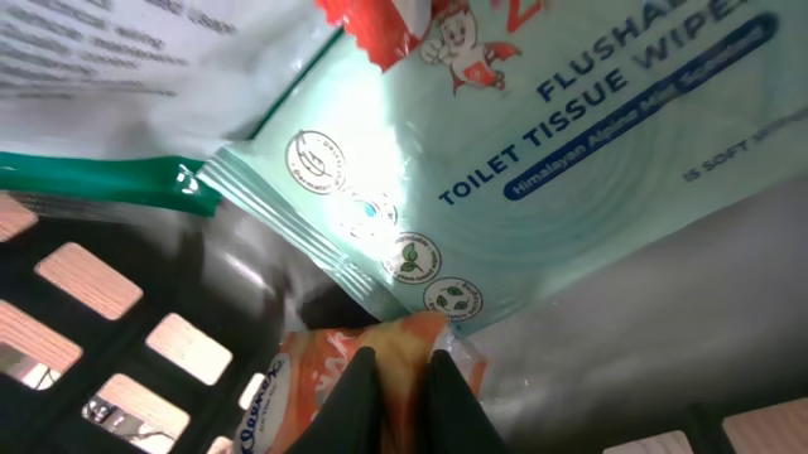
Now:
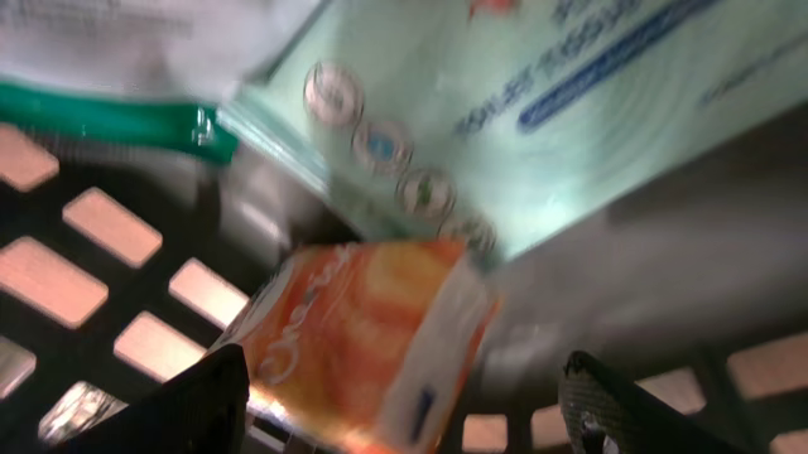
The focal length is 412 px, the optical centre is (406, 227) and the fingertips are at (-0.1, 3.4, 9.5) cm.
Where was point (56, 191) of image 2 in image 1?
[31, 246]
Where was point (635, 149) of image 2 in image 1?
[623, 220]
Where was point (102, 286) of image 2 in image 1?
[76, 346]
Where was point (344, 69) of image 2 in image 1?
[326, 136]
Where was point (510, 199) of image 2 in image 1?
[496, 267]
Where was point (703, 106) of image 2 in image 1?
[690, 181]
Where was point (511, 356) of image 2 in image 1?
[500, 408]
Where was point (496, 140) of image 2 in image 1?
[481, 210]
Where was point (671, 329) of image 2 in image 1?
[662, 389]
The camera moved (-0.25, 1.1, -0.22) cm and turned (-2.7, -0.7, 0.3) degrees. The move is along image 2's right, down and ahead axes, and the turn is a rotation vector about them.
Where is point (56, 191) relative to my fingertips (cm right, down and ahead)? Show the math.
In image 1: (31, 246)
Lens distortion: small
With the camera's turn undone = (31, 246) rotated by (2.7, 0.7, -0.3) degrees = (41, 228)
Parallax in y = 228 - 191 = 37 px
Pixels from centre = 228 - 227 = 1 px
Depth = (focal length * move down - pixels from centre * move ahead) / parallax = (412 * 1.1 - 1 * (-0.22)) / 37 = (453.2 - (-0.22)) / 37 = 453.42 / 37 = 12.3 cm
Right of the camera ≈ -10.7 cm
Down from the camera ≈ -1.1 cm
From the fingertips = (right, down, depth) - fingertips = (-10.7, -1.1, 12.3) - (-0.1, 3.4, 9.5) = (-10.6, -4.5, 2.8) cm
Is that point where the fingertips would close? no
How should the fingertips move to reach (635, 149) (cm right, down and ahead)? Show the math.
In image 1: (623, 220)
Lens distortion: small
With the camera's turn undone = (623, 220) rotated by (2.7, 0.7, -0.3) degrees = (630, 199)
Parallax in y = 199 - 149 = 50 px
Pixels from centre = 199 - 227 = -28 px
Depth = (focal length * move down - pixels from centre * move ahead) / parallax = (412 * 1.1 - (-28) * (-0.22)) / 50 = (453.2 - 6.16) / 50 = 447.04 / 50 = 8.9 cm
Right of the camera = (x - centre x) * depth / focal length = (635 - 406) * 8.9 / 412 = 4.9 cm
Down from the camera = (y - centre y) * depth / focal length = (149 - 227) * 8.9 / 412 = -1.7 cm
From the fingertips = (right, down, depth) - fingertips = (4.9, -1.7, 8.9) - (-0.1, 3.4, 9.5) = (5.0, -5.1, -0.6) cm
Is that point where the fingertips would close? no
